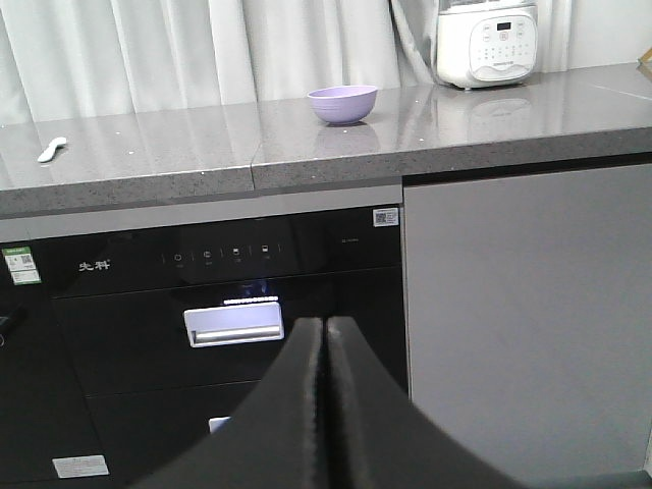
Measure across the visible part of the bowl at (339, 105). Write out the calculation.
Real size ≈ 11.6 cm
Opposite edges: (311, 105), (374, 105)
Apparent size = 374 − 311 = 63 px
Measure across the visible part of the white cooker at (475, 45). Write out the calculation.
Real size ≈ 23.1 cm
Opposite edges: (435, 45), (537, 45)
Apparent size = 537 − 435 = 102 px
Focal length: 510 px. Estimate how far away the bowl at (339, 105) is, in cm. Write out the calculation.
Distance from the camera = focal length × real size ÷ apparent size = 510 × 11.6 ÷ 63 = 93.9 cm
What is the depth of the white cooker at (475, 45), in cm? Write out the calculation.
Distance from the camera = focal length × real size ÷ apparent size = 510 × 23.1 ÷ 102 = 115.5 cm
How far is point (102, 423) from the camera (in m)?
0.957
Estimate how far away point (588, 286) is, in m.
0.851
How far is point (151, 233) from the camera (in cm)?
80.7
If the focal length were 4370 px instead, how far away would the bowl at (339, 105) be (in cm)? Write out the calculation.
Distance from the camera = focal length × real size ÷ apparent size = 4370 × 11.6 ÷ 63 = 804.6 cm
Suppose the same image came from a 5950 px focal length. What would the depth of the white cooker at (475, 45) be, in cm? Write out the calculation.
Distance from the camera = focal length × real size ÷ apparent size = 5950 × 23.1 ÷ 102 = 1347.5 cm
